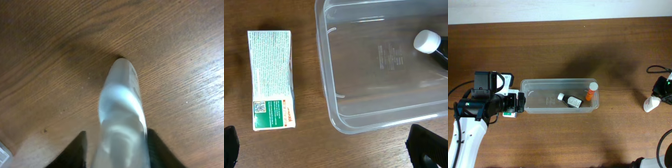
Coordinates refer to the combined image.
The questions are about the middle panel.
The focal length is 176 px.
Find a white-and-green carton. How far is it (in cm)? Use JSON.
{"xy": [271, 80], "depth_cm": 20.9}
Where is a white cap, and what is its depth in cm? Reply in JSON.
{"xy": [427, 41], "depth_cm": 24.3}
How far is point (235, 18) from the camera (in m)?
0.233
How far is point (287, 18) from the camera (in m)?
0.244
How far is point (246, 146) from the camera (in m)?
0.234
